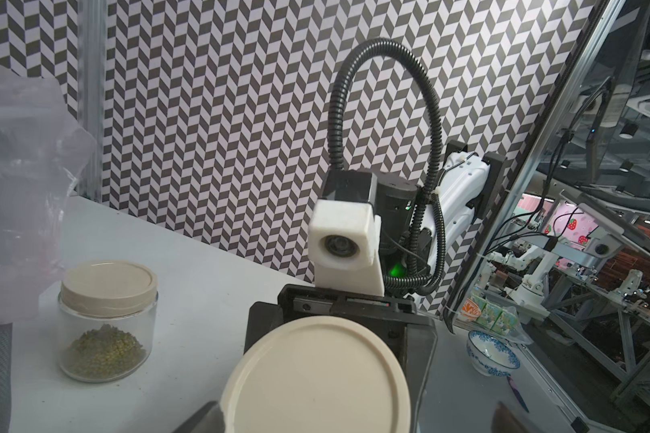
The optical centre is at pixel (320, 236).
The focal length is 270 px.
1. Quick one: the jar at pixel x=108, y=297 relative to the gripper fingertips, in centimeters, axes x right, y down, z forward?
[-23.4, -0.8, 17.7]
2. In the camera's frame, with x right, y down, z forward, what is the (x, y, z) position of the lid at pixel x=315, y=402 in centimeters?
[-1.1, 6.1, 11.8]
